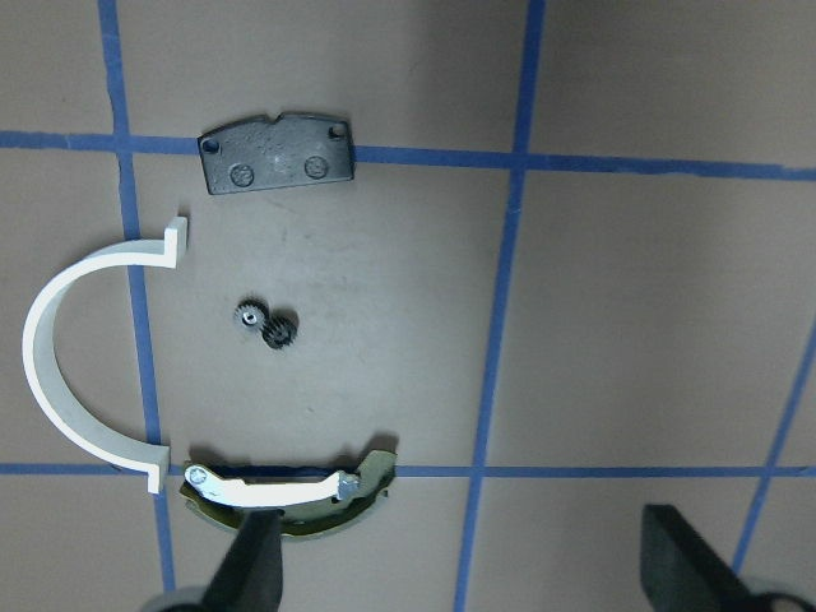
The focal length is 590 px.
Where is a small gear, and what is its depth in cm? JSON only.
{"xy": [250, 315], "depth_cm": 39.5}
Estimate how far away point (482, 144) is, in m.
0.37
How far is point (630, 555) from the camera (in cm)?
49.9
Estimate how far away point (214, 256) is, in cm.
38.3
